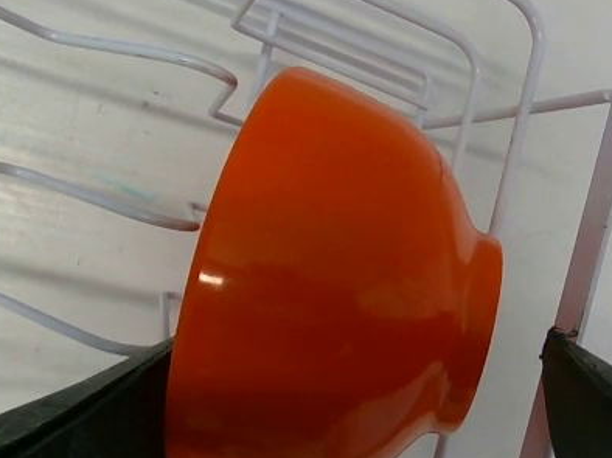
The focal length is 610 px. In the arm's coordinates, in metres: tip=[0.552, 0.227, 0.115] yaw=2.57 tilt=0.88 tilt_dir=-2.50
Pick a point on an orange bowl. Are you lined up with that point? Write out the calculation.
Orange bowl: pixel (331, 311)
Where the gripper would land if lowered straight down: (367, 350)
Error right in the picture ≈ -0.019 m
Error up in the picture ≈ 0.015 m
Picture right, in the arm's axes = (cos(yaw), sin(yaw)) = (cos(2.57), sin(2.57)) = (-0.841, 0.541)
Picture up, in the arm's axes = (-sin(yaw), cos(yaw)) = (-0.541, -0.841)
Move = error right · picture right + error up · picture up = -0.019 · (-0.841, 0.541) + 0.015 · (-0.541, -0.841) = (0.008, -0.023) m
Goal = tip + move = (0.552, 0.227) + (0.008, -0.023) = (0.560, 0.204) m
Distance to move = √(0.008² + (-0.023)²) = 0.024 m
Lined up (within 0.02 m)? 0.024 ≥ 0.02, so no
